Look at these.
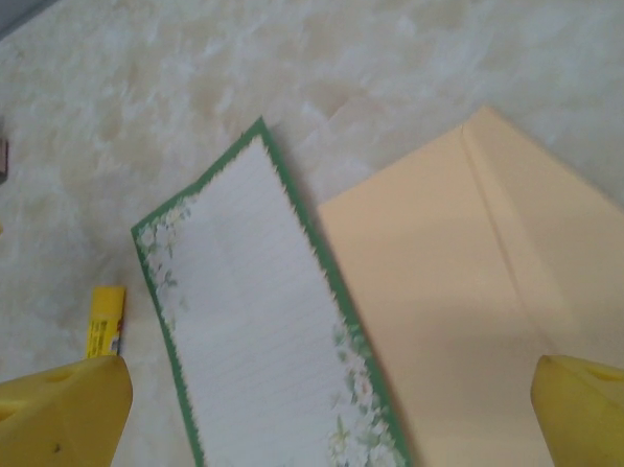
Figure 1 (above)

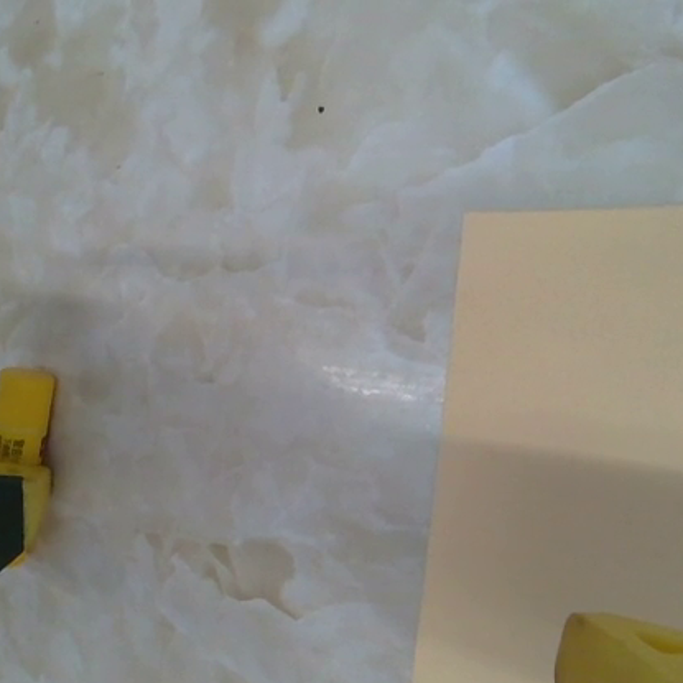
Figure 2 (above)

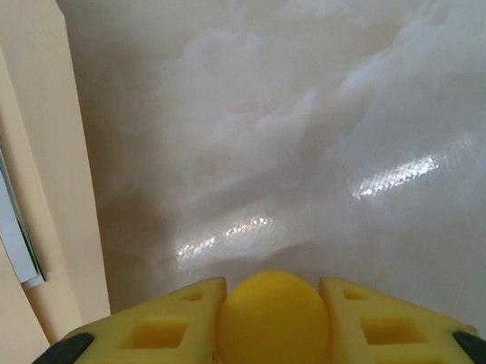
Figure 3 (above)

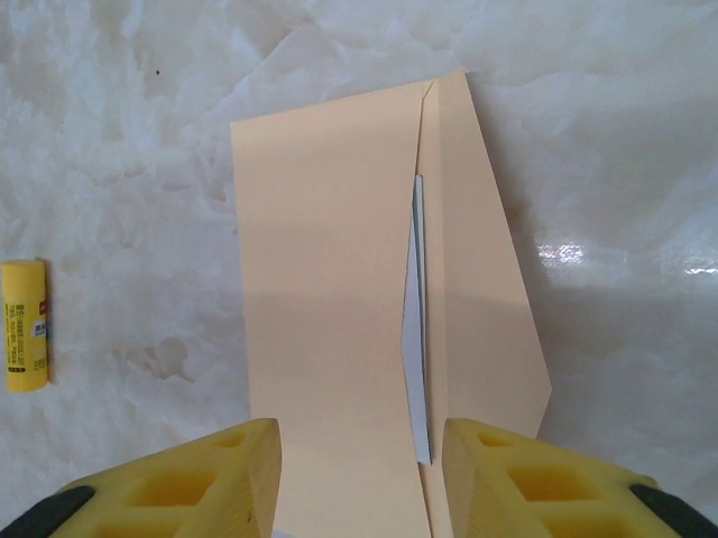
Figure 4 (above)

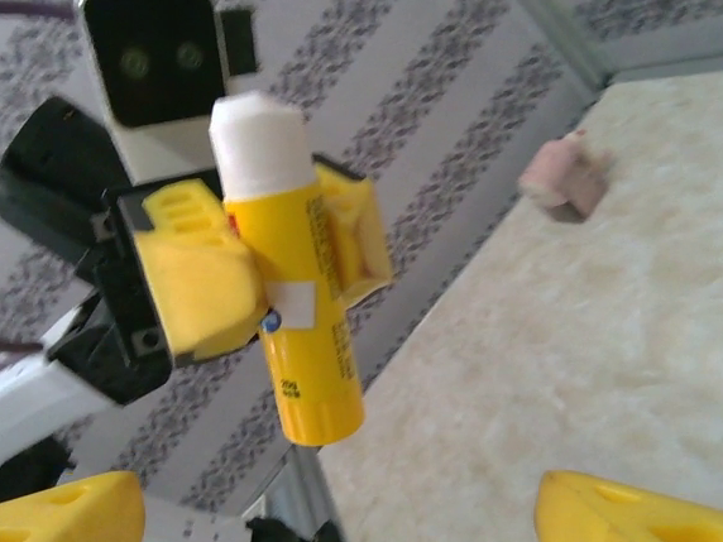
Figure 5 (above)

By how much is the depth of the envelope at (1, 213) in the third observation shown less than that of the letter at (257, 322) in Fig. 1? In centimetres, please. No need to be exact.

18

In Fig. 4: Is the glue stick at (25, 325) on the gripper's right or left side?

left

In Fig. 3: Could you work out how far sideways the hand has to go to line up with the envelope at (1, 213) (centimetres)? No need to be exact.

left 9

